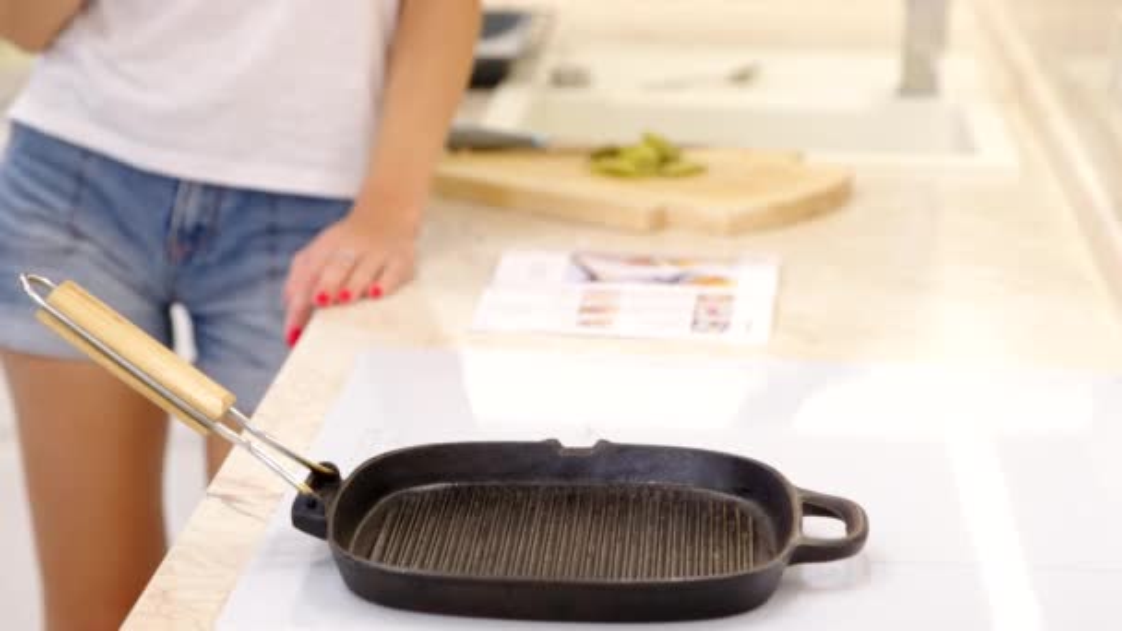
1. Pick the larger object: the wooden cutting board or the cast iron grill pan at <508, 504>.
the cast iron grill pan
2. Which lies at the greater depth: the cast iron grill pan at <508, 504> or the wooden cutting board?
the wooden cutting board
